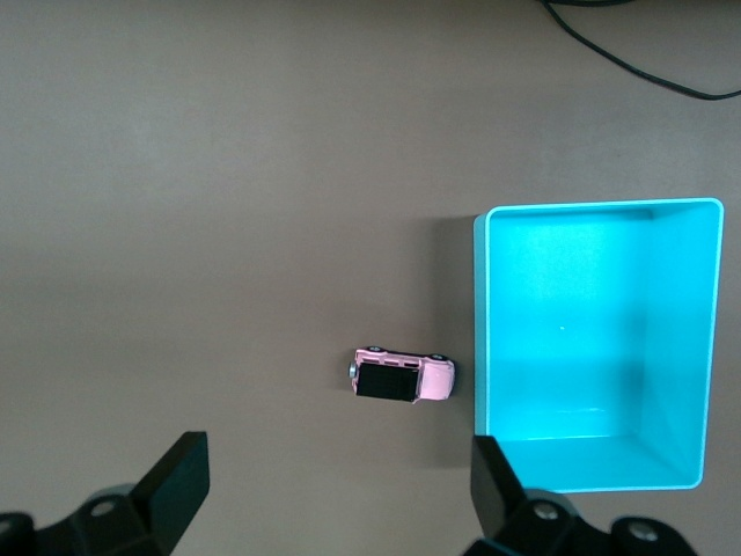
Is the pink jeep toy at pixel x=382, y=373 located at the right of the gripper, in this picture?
Yes.

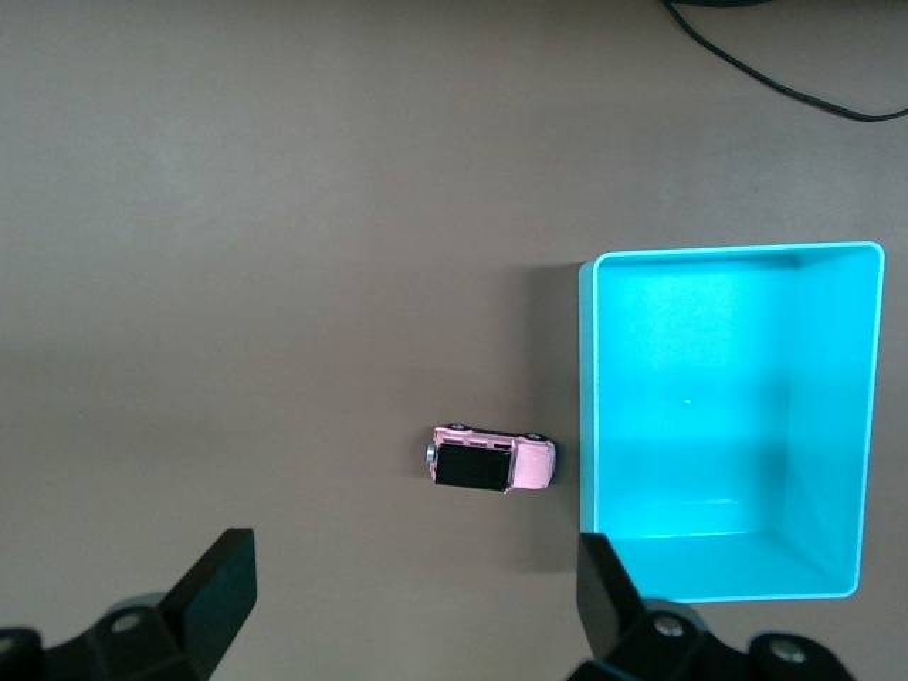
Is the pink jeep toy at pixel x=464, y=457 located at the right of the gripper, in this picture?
Yes.

